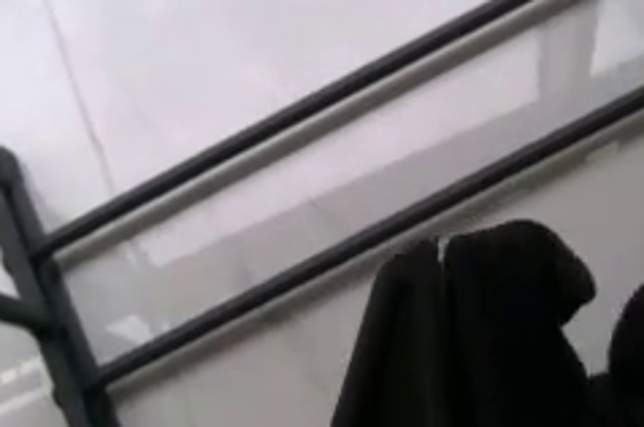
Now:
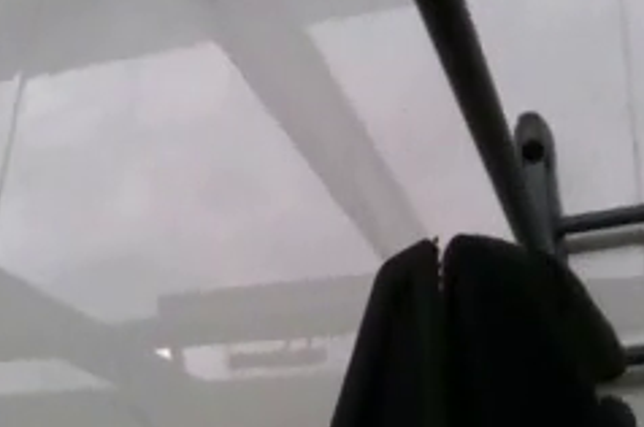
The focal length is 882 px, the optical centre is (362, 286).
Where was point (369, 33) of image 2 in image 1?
out of view
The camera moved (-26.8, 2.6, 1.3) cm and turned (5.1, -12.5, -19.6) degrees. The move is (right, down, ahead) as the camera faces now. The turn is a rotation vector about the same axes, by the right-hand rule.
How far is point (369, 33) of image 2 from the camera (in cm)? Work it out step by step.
Match in image 1: out of view, so can't triangulate
Estimated depth: about 91.4 cm
